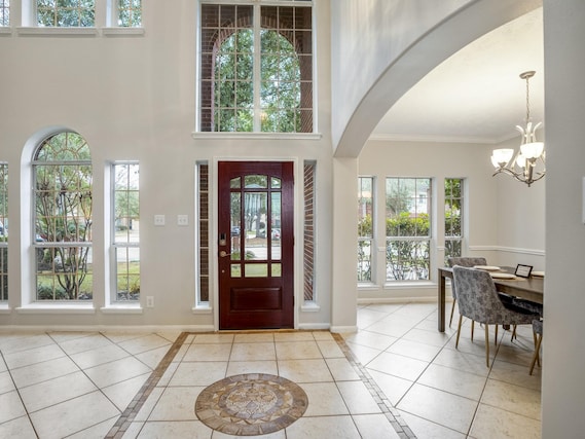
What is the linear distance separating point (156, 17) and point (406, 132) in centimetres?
381

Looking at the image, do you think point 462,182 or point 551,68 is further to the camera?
point 462,182

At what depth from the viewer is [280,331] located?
3.51 metres

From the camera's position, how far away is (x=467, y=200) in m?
5.22

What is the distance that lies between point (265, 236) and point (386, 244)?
2.40m

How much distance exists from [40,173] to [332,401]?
4159 mm

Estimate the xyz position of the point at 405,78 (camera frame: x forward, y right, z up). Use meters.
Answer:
(2.05, 0.75, 0.95)

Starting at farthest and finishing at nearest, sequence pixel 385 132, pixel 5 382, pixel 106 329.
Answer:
pixel 385 132
pixel 106 329
pixel 5 382

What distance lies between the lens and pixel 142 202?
3.44 meters

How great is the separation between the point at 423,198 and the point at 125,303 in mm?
4776

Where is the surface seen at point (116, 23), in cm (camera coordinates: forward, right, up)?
(356, -215, 240)

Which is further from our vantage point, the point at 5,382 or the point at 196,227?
the point at 196,227

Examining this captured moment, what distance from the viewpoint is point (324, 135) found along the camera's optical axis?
3608 millimetres

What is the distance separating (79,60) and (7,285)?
9.28 ft

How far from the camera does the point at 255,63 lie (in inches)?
146

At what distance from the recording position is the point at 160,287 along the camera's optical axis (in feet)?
11.4

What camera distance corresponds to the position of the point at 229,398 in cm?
218

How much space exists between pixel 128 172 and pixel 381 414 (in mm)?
3637

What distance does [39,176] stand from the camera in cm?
359

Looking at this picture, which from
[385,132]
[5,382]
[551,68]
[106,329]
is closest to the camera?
[551,68]

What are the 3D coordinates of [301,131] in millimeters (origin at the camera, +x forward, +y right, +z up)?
(3837, 111, 1132)

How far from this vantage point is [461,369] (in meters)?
2.73

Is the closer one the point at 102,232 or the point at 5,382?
the point at 5,382
